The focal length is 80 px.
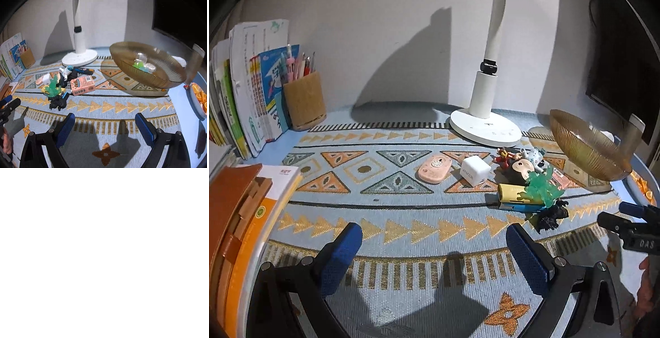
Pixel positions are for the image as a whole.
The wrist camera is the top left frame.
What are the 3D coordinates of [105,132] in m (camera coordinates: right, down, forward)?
(0.001, 0.074, 0.130)

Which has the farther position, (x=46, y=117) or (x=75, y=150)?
(x=46, y=117)

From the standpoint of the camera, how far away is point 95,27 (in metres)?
0.288

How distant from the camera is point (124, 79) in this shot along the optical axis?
22.5 centimetres

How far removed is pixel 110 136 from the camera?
4.93 inches

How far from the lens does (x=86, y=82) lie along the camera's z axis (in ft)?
0.612

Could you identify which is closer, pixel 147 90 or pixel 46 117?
pixel 46 117

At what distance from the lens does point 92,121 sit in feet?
0.473

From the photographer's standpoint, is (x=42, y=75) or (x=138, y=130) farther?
(x=42, y=75)

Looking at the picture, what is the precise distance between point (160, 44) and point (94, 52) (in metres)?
0.372

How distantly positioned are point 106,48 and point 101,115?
0.344 meters

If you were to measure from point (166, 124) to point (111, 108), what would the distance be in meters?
0.139

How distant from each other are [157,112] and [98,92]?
0.499ft

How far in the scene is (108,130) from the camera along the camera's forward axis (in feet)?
0.435

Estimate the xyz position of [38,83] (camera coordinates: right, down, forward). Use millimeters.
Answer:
(-233, -28, 210)

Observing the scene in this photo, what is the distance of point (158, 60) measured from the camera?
27.4 centimetres

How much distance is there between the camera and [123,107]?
0.164 metres
